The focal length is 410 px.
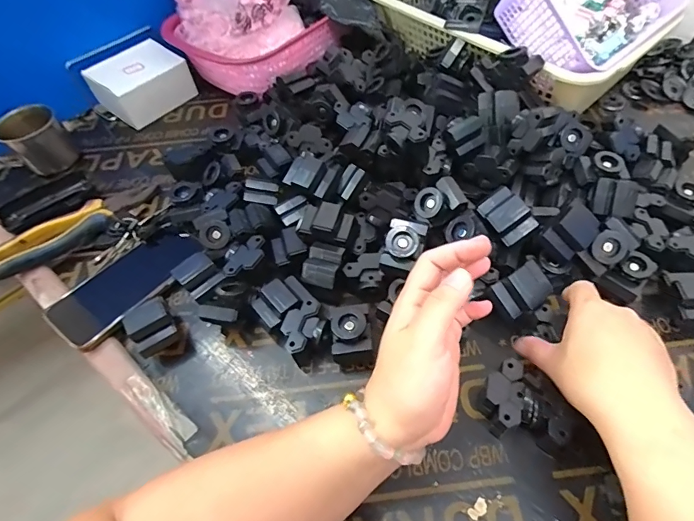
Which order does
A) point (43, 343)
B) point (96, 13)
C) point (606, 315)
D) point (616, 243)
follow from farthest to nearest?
1. point (43, 343)
2. point (96, 13)
3. point (616, 243)
4. point (606, 315)

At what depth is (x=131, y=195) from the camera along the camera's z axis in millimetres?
550

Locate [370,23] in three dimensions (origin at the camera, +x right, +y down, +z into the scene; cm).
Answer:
(3.8, -35.9, 62.3)

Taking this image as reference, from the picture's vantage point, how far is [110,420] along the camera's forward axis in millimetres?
1214

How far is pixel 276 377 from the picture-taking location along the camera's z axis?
408 millimetres

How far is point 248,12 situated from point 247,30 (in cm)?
2.5

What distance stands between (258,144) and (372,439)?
0.423 meters

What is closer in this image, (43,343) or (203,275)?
(203,275)

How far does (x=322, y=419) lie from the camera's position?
0.291m

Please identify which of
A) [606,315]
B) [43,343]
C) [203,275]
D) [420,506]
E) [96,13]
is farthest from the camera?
[43,343]

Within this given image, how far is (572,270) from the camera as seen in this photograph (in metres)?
0.399

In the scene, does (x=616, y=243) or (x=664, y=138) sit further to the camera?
(x=664, y=138)

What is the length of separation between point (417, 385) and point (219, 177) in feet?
1.267

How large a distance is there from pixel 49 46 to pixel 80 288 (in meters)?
0.410

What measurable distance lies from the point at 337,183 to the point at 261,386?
231mm

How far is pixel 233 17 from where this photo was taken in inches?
24.28

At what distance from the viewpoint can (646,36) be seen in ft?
1.580

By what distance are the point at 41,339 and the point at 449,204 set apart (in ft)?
4.435

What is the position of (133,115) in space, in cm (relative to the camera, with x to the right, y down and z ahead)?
(-31.2, -21.4, 63.5)

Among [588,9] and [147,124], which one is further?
[147,124]

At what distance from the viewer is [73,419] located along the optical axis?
1.184 m

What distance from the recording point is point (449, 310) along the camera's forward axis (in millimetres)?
257

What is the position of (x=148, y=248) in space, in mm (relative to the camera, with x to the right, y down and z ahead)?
(-233, -14, 510)
